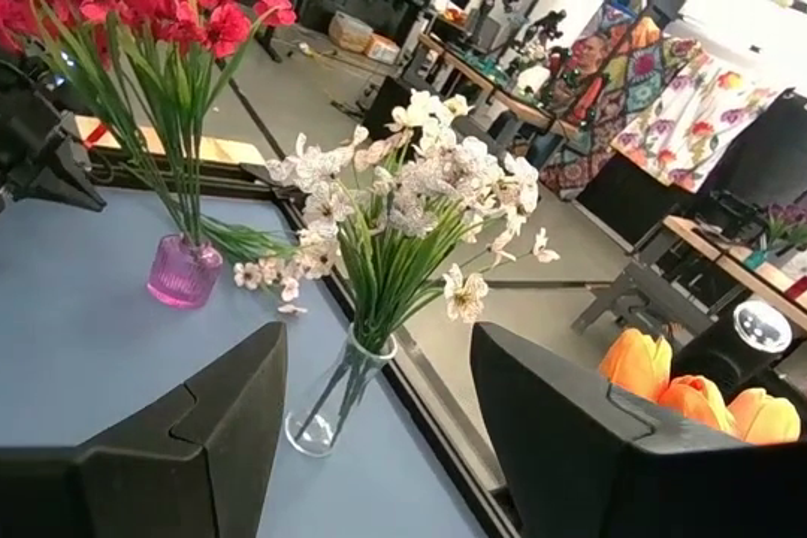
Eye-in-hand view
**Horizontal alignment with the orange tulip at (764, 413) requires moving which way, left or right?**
right

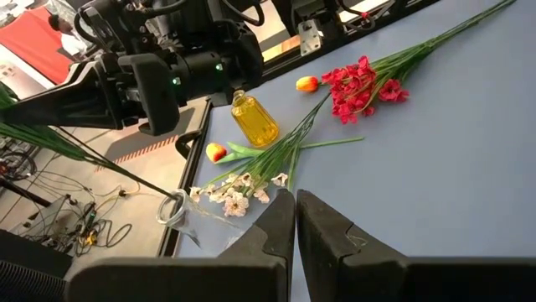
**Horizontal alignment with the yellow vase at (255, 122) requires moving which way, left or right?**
left

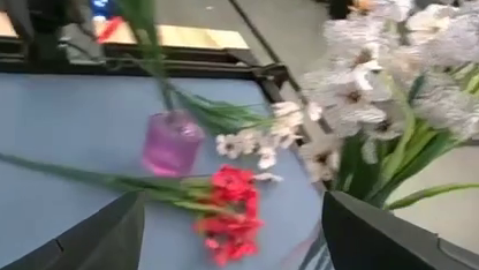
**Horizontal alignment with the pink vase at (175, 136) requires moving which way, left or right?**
left

